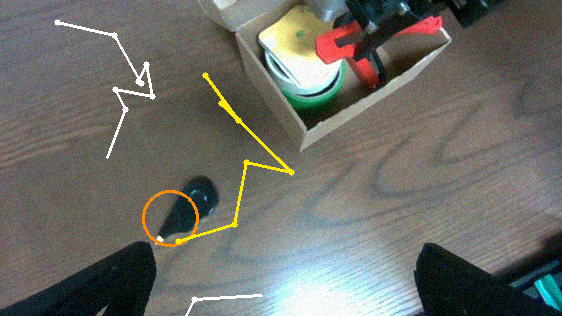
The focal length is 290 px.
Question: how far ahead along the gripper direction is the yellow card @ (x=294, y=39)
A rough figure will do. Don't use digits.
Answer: Twenty-six centimetres.

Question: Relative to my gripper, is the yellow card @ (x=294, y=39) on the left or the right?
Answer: Right.

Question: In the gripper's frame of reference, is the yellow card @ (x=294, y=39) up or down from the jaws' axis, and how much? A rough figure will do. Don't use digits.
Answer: Up five centimetres.

